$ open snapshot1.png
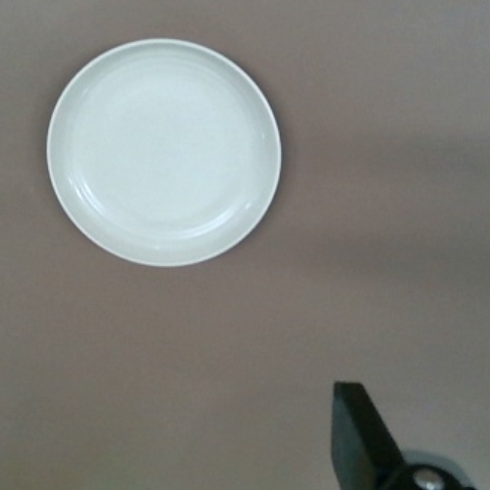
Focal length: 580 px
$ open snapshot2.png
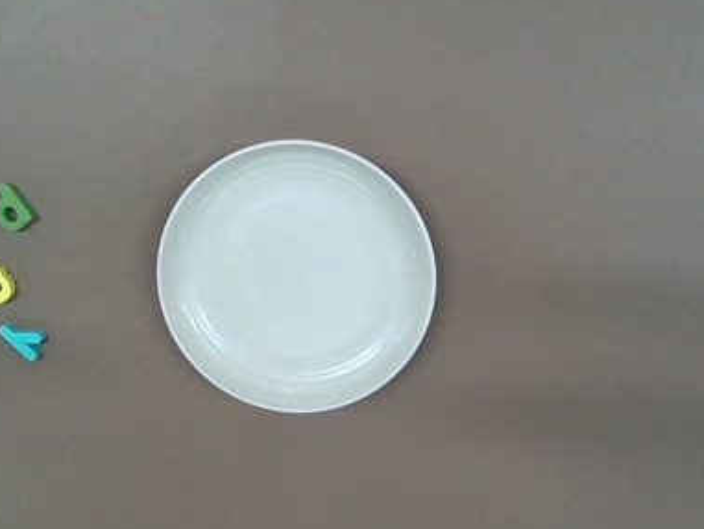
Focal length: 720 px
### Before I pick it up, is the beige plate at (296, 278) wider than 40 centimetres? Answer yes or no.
no

